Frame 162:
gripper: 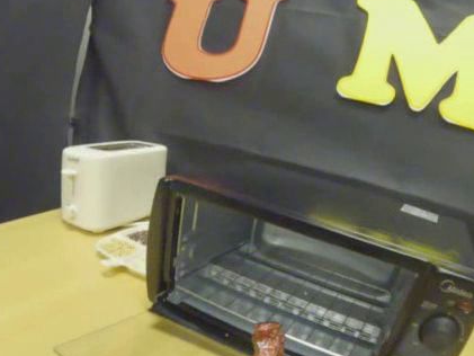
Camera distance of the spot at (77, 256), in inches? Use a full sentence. Seen from the camera, the spot at (77, 256) lies at a depth of 23.0 inches.
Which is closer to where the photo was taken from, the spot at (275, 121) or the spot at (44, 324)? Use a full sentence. In the comparison between the spot at (275, 121) and the spot at (44, 324), the closer to the camera is the spot at (44, 324).
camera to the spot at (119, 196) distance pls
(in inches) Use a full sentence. The distance between the lens and the spot at (119, 196) is 26.3 inches.
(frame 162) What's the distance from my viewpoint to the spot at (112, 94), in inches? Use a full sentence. The spot at (112, 94) appears at a camera distance of 33.7 inches.
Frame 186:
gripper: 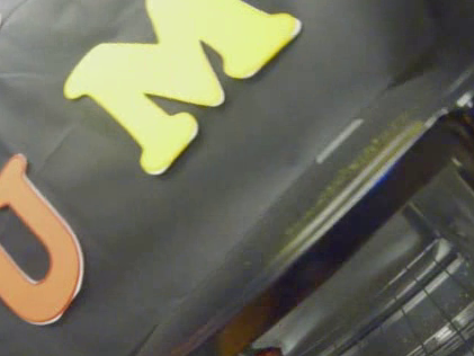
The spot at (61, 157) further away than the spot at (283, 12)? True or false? true
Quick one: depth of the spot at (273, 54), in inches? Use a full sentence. From the viewpoint of this photo, the spot at (273, 54) is 20.4 inches away.
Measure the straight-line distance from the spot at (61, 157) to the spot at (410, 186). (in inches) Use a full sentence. As the crow flies, the spot at (61, 157) to the spot at (410, 186) is 24.2 inches.
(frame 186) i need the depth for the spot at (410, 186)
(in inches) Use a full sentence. The z-distance from the camera to the spot at (410, 186) is 4.2 inches.
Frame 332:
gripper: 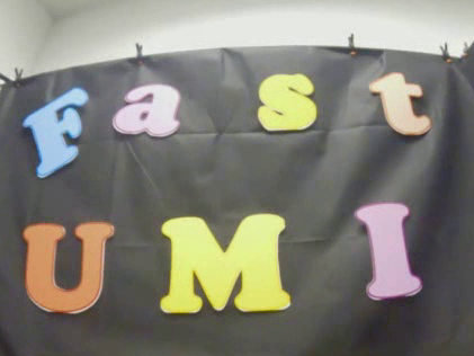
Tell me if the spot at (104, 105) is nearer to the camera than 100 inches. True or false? true
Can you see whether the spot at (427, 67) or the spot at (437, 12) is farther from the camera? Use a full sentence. Comparing the spot at (427, 67) with the spot at (437, 12), the object at greater depth is the spot at (437, 12).
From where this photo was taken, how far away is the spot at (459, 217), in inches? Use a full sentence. From where the picture was taken, the spot at (459, 217) is about 36.3 inches away.
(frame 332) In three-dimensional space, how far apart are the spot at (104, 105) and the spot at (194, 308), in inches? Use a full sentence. Going straight from the spot at (104, 105) to the spot at (194, 308) covers 32.0 inches.
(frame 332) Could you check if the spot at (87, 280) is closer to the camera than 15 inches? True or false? false
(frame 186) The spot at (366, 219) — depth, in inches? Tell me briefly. The spot at (366, 219) sits 4.3 inches from the camera.
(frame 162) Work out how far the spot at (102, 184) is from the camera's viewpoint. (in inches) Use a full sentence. The image puts the spot at (102, 184) at a depth of 24.6 inches.
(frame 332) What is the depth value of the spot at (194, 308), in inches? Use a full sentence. Along the camera's viewing axis, the spot at (194, 308) is 35.6 inches out.
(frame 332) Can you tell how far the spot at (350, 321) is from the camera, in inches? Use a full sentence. From the look of it, the spot at (350, 321) is 32.9 inches from the camera.
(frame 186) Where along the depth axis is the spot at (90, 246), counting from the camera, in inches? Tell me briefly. The camera depth at the spot at (90, 246) is 22.8 inches.
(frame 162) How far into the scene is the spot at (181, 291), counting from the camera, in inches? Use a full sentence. From the lens, the spot at (181, 291) is about 16.7 inches away.
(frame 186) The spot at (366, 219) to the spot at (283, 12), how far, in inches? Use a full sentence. The direct distance between the spot at (366, 219) and the spot at (283, 12) works out to 20.0 inches.
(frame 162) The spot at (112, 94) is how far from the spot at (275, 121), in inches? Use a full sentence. A string stretched from the spot at (275, 121) to the spot at (112, 94) would measure 16.4 inches.
